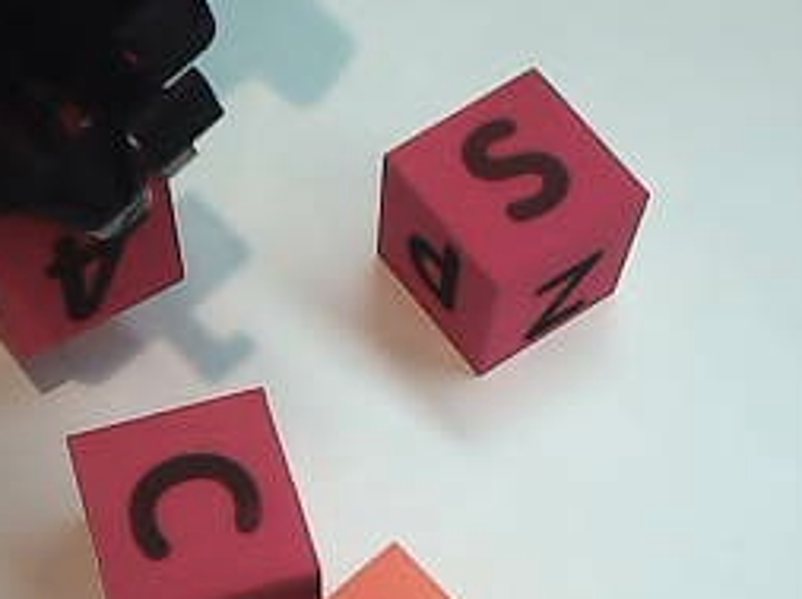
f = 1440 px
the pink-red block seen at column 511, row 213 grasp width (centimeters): 6.8
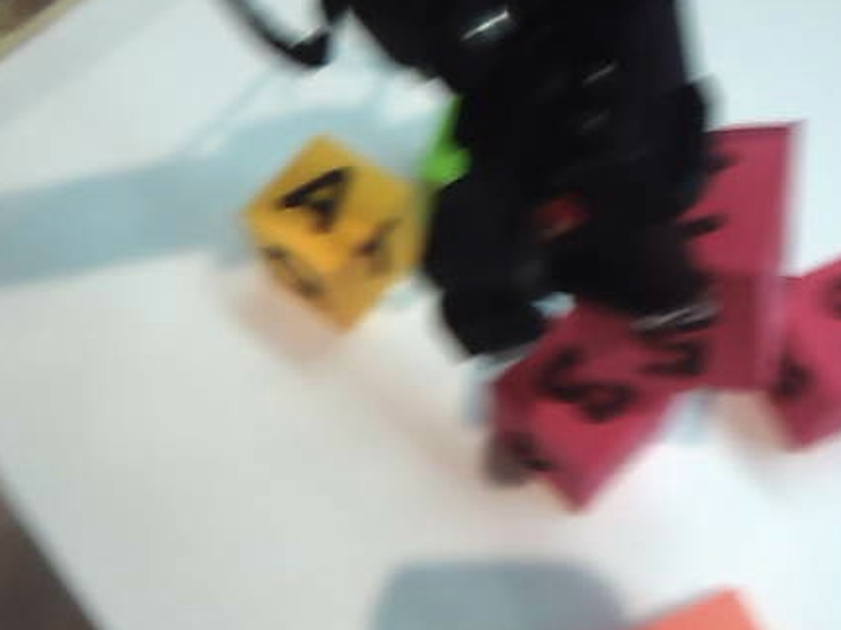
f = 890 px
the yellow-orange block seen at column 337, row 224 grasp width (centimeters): 6.4
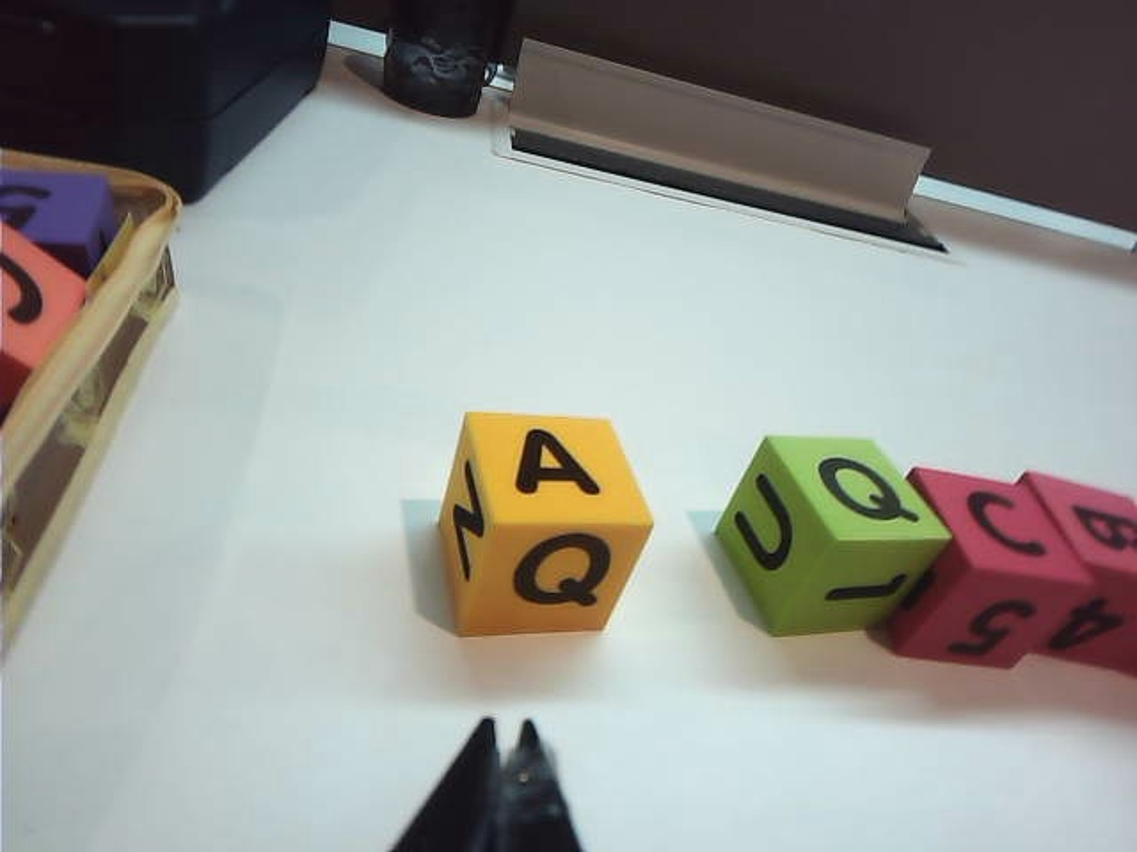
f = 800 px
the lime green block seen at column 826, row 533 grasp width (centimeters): 7.0
